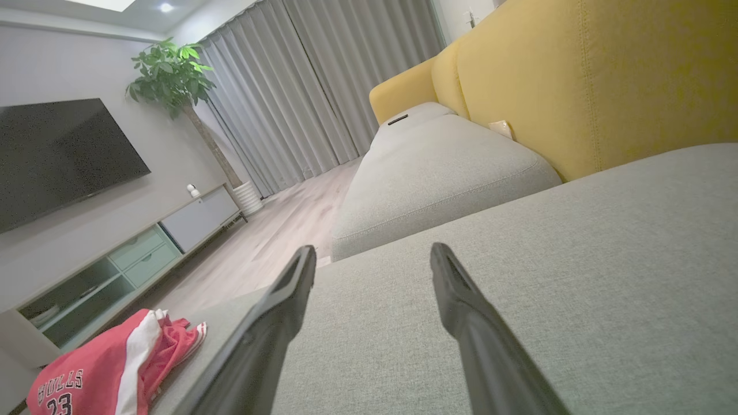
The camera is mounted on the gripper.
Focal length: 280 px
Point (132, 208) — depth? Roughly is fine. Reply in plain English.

240cm from the camera.

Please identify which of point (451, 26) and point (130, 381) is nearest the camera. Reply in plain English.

I'd say point (130, 381).

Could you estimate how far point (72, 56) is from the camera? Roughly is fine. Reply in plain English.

Maybe 229cm.

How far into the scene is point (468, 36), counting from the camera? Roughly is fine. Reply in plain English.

I'd say 119cm.

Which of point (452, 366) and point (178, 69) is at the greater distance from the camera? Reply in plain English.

It would be point (178, 69).

